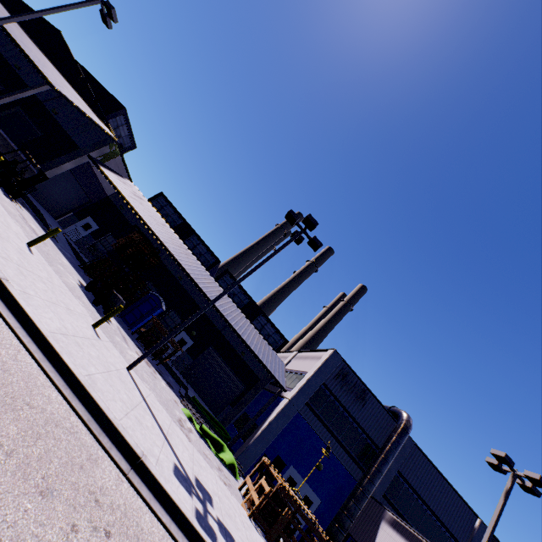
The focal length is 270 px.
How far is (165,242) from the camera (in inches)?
854

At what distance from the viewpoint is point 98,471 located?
15.3 feet

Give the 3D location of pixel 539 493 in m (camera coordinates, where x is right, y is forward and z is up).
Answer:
(12.47, 12.61, -10.34)

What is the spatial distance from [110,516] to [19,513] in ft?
5.49

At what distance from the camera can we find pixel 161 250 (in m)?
26.9

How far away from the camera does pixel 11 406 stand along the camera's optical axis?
3.94 meters

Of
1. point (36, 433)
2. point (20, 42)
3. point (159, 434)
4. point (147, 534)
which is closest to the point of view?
point (36, 433)

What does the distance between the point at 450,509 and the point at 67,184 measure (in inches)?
1533

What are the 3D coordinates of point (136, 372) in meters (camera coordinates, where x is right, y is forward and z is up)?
(-5.87, 11.84, -4.42)

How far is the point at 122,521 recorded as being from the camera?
4.27 m

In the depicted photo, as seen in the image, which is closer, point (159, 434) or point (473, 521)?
point (159, 434)

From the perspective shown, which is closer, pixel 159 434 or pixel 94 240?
pixel 159 434

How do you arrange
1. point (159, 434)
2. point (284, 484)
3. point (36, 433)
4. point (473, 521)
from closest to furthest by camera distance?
point (36, 433) < point (159, 434) < point (284, 484) < point (473, 521)

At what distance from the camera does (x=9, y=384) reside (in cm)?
427

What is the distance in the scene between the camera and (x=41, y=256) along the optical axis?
11.9m

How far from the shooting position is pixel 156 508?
17.3ft

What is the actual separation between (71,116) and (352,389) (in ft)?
102

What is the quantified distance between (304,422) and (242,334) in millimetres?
7577

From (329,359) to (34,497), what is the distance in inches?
745

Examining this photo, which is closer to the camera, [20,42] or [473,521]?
[20,42]

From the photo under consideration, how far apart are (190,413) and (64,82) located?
1022 inches

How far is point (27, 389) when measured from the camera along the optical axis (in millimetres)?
4551

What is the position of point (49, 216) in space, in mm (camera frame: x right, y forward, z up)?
(-18502, 22641, 4564)
